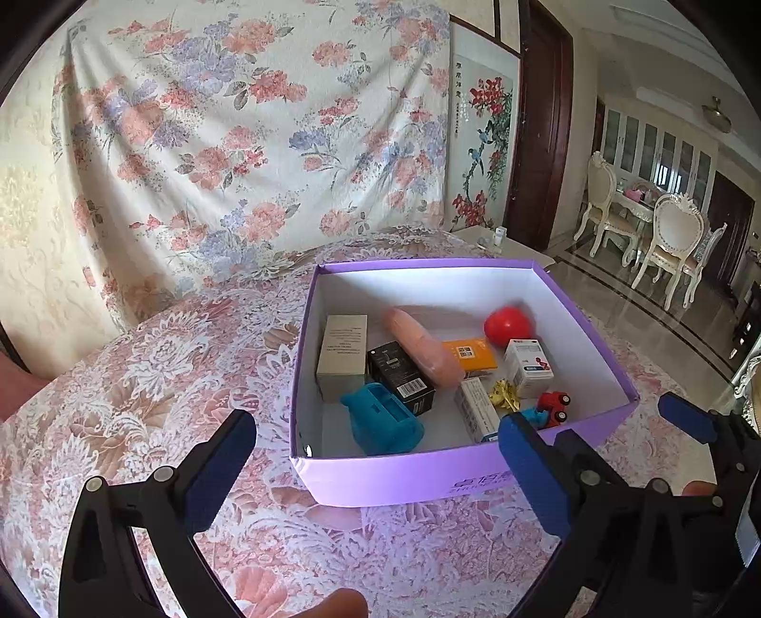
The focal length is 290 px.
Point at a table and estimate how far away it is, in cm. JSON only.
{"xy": [143, 381], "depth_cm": 34.6}
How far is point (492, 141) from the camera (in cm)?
115.3
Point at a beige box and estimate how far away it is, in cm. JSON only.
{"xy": [343, 357], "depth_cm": 30.9}
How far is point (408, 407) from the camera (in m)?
0.288
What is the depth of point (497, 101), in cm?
101.5
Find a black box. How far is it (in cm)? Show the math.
Location: (400, 376)
Edge pixels: (374, 348), (426, 411)
Size in the image = sqrt((426 - 374)^2 + (411 - 348)^2) = 82 px
Actual size: about 9.3 cm
Depth = focal length * actual size / size in the image = 290 * 9.3 / 82 = 32.9 cm
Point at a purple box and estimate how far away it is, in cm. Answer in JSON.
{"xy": [395, 478], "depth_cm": 18.6}
